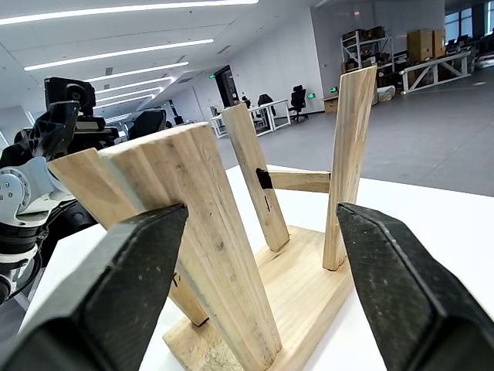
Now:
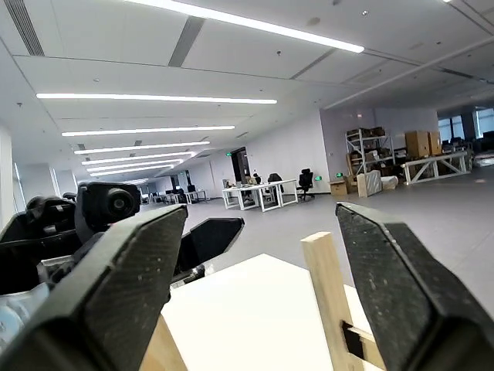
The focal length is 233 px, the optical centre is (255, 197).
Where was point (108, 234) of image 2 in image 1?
on the gripper
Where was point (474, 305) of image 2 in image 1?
on the gripper
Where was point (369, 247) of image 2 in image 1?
on the gripper
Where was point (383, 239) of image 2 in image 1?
on the gripper
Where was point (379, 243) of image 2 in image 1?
on the gripper
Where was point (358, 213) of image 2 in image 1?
on the gripper
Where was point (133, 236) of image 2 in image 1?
on the gripper
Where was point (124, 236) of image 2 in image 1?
on the gripper
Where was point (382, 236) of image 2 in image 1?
on the gripper
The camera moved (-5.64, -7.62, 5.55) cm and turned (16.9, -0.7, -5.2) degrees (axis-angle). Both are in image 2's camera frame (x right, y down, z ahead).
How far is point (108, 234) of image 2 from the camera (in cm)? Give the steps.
In image 1: it moves with the camera, so can't triangulate
Estimated depth ≈ 6.8 cm
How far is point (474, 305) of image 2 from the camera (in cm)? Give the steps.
In image 1: it moves with the camera, so can't triangulate
Estimated depth ≈ 4.8 cm
